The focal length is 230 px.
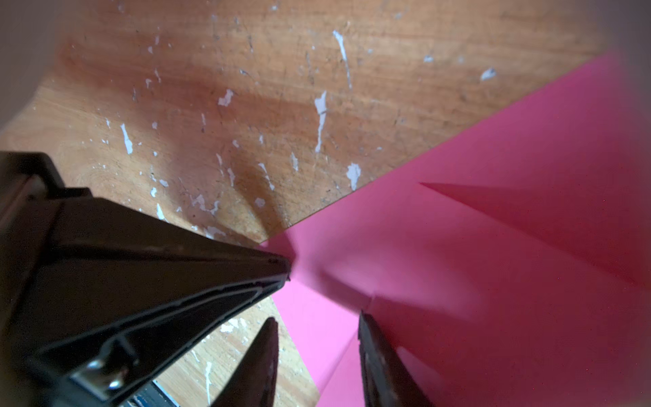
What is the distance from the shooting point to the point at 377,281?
94mm

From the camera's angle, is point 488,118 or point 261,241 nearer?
point 488,118

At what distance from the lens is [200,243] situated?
8.7cm

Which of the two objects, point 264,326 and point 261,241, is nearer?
point 264,326

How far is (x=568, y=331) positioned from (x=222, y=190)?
14.8 cm

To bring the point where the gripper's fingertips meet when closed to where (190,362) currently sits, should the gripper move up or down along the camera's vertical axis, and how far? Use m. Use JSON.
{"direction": "down", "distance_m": 0.077}

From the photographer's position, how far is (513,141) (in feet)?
0.217

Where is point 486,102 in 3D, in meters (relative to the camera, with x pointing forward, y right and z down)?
(0.067, 0.050, -0.026)

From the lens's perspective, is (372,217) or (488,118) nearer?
(488,118)

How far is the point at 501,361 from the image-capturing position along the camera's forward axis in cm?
7.8

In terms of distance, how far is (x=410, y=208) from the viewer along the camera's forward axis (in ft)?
0.272

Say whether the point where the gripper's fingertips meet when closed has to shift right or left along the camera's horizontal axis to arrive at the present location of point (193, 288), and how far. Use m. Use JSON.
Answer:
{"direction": "left", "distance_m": 0.042}

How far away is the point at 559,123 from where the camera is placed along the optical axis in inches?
2.40

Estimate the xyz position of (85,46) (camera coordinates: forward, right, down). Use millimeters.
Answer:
(159, -163, -100)

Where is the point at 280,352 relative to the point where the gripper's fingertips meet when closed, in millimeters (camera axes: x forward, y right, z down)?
(40, -23, 34)

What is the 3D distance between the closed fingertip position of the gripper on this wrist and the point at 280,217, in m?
0.049

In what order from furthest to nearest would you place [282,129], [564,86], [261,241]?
[261,241]
[282,129]
[564,86]

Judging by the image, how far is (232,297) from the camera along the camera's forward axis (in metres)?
0.103

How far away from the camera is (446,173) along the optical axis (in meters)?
0.076

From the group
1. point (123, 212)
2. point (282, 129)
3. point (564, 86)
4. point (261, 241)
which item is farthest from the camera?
point (261, 241)

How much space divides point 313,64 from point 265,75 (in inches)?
0.91

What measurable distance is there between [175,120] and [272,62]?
7.4 centimetres

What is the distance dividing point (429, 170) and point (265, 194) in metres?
0.074

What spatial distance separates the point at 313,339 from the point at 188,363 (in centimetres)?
14.5

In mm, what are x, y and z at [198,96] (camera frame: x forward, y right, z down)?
(120, -63, -50)

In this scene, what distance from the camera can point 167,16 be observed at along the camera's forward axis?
4.65 inches

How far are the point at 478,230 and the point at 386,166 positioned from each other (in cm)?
3.6
